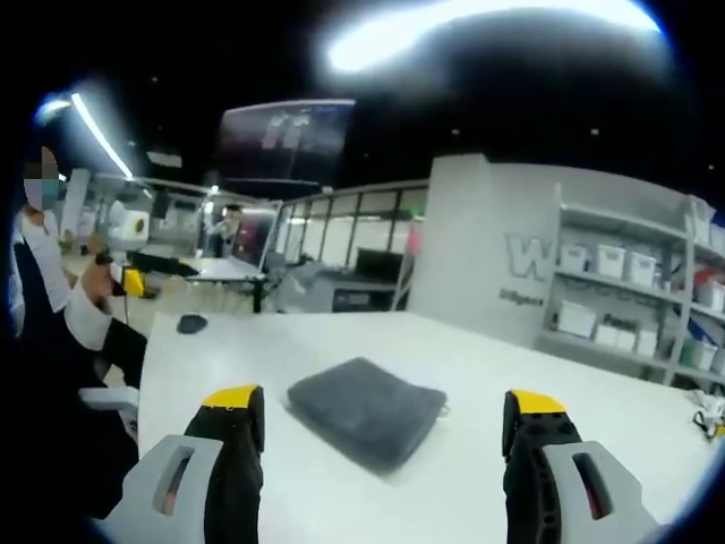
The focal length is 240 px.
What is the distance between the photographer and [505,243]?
2596mm

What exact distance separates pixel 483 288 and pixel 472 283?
0.474 ft

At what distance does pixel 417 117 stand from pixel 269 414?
3.10 metres

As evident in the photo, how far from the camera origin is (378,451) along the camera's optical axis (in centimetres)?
23.1

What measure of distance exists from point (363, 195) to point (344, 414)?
15.740 ft

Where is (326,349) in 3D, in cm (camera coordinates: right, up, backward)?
(-13.0, -17.1, -58.5)

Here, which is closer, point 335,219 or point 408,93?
point 408,93

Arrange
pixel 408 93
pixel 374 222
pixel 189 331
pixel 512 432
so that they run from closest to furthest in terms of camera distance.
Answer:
1. pixel 512 432
2. pixel 189 331
3. pixel 408 93
4. pixel 374 222

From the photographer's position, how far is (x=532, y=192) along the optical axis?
2.36 metres

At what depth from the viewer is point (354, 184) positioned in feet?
15.29

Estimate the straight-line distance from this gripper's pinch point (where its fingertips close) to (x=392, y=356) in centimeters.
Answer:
52.4

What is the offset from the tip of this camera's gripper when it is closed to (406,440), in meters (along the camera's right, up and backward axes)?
(0.022, -0.132, -0.112)

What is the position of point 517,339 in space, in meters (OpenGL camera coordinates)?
(1.617, -0.667, -2.425)

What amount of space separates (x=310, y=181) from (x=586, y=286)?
9.161 ft

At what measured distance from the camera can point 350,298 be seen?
8.425 feet

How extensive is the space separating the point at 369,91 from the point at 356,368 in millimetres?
2819

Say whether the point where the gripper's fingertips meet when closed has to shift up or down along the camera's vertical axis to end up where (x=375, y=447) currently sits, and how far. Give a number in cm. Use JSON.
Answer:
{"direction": "down", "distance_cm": 13.8}

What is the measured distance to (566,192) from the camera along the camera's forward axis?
2064mm

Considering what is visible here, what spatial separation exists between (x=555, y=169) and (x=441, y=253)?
1.95 meters

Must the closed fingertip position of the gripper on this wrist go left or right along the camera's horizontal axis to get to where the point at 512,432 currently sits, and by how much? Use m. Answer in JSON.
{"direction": "right", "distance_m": 0.046}

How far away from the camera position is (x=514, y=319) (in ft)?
8.10

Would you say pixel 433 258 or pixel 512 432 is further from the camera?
pixel 433 258

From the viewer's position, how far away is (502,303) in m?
2.59

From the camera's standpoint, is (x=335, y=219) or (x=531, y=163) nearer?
(x=531, y=163)

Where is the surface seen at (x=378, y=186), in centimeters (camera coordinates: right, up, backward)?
(1.1, 182.1, -433.7)

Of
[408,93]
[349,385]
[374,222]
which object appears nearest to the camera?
[349,385]

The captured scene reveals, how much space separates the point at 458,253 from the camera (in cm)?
294.4
